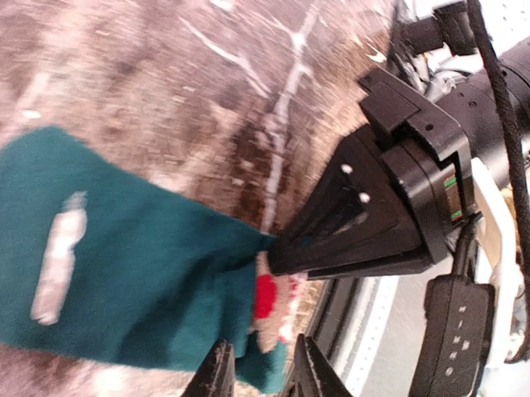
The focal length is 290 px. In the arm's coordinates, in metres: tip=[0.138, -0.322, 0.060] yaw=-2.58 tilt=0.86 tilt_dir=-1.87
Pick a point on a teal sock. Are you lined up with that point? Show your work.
Teal sock: pixel (151, 280)
Where the gripper would land, going straight down: (197, 316)
Offset right in the image ≈ -0.022 m
Offset up in the image ≈ 0.020 m
Image right, in the arm's axes = (cos(yaw), sin(yaw)) = (cos(-2.58), sin(-2.58)) = (-0.846, -0.533)
Image up, in the arm's axes = (-sin(yaw), cos(yaw)) = (0.533, -0.846)
Move = offset right × image right + offset up × image up = -0.022 × (-0.846, -0.533) + 0.020 × (0.533, -0.846) = (0.029, -0.005) m
New position = tip + move = (0.138, -0.322) + (0.029, -0.005) = (0.167, -0.327) m
Distance to move = √(0.029² + (-0.005)²) = 0.029 m
Lined up (within 0.02 m)? 0.029 ≥ 0.02, so no
